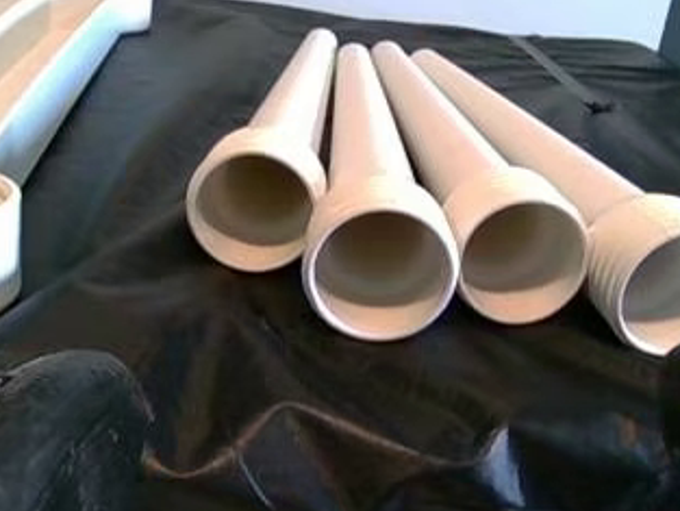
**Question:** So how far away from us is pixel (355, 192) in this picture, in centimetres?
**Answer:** 24.8cm or so.

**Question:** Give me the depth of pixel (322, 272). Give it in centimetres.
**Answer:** Its depth is about 25.3cm.

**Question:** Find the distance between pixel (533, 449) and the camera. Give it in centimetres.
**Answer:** That's 20.9cm.

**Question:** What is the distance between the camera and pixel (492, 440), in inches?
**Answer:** 8.1in from the camera.

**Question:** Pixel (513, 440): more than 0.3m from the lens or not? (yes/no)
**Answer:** No

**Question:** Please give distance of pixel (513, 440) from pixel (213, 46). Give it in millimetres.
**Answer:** About 424mm.

